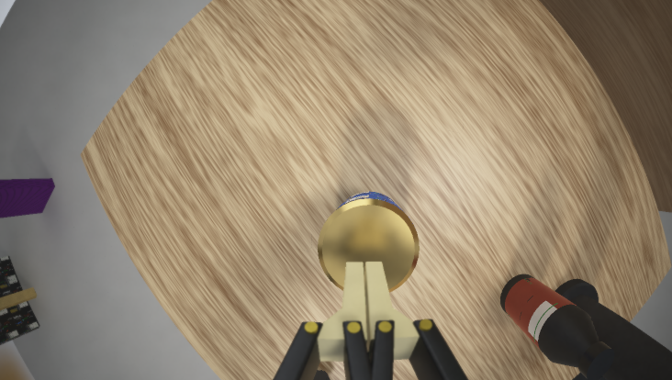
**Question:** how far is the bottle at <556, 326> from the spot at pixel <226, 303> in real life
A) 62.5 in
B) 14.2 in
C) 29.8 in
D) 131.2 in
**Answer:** B)

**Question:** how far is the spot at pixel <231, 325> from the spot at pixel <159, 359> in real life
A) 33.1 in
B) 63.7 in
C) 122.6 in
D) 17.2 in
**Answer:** B)

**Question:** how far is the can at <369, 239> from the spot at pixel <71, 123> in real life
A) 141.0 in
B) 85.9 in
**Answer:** B)

